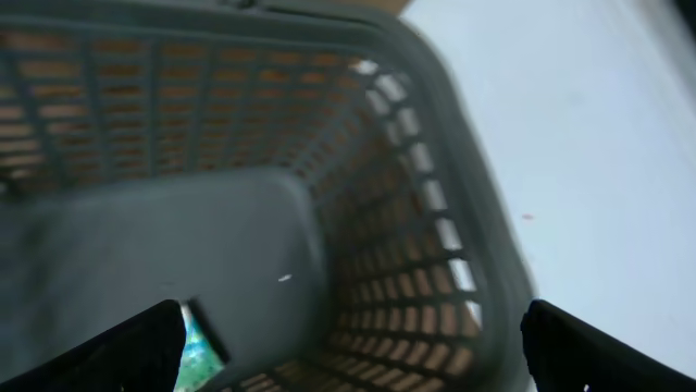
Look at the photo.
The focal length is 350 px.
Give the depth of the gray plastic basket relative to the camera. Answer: 43.6 cm.
